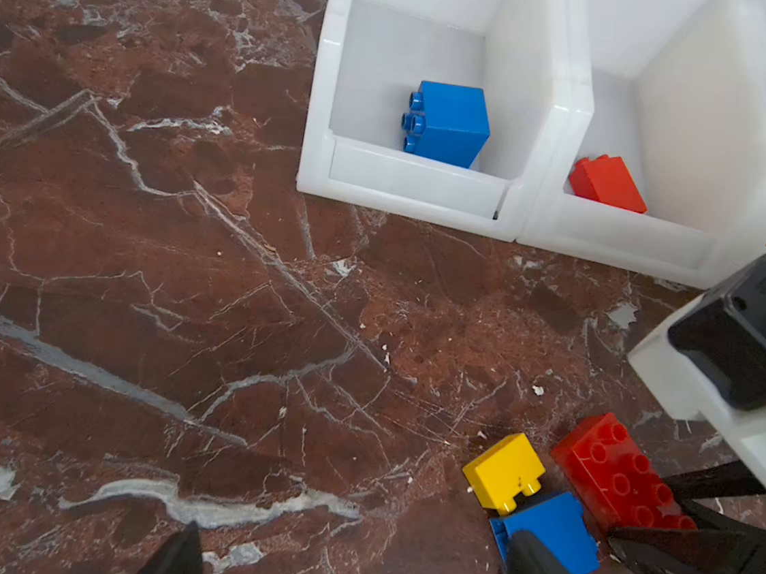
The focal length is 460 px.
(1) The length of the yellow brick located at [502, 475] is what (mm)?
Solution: Around 35 mm.
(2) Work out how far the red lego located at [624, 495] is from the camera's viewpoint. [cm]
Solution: Around 21.7 cm.
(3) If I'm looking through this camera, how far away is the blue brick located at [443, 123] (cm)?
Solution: Around 25.6 cm.
